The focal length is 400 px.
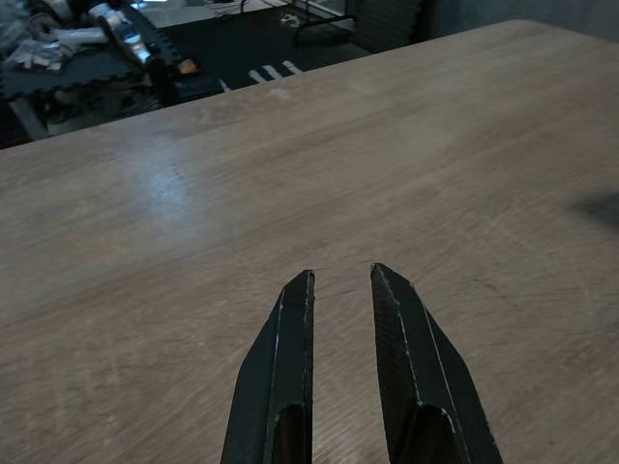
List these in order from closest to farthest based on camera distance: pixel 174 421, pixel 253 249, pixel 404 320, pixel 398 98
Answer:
pixel 404 320, pixel 174 421, pixel 253 249, pixel 398 98

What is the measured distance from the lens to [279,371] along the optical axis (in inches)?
2.80

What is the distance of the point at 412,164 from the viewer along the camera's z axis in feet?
1.191

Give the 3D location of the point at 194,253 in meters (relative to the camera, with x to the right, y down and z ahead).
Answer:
(-0.085, 0.016, 0.278)

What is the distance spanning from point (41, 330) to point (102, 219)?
0.098m

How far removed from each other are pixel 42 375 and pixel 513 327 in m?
0.270

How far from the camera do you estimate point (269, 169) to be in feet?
1.174

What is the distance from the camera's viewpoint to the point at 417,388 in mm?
68

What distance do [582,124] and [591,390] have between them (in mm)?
300

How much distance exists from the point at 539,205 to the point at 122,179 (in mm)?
348

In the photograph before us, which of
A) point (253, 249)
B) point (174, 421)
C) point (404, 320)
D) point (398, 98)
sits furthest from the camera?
point (398, 98)

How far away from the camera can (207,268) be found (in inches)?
10.54

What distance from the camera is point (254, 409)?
6.6 centimetres

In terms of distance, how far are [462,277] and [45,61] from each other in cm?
139.4

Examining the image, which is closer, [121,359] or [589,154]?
[121,359]

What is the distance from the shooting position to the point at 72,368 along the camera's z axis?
219 millimetres

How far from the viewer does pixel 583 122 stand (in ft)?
1.325

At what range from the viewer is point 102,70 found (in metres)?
1.200

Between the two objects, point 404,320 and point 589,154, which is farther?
point 589,154

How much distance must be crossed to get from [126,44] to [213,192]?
3.709 feet

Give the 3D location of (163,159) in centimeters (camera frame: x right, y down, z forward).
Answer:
(-14.1, -6.6, 36.8)

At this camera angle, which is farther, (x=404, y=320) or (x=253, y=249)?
(x=253, y=249)

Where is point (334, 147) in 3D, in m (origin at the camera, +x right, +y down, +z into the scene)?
(0.018, -0.081, 0.385)
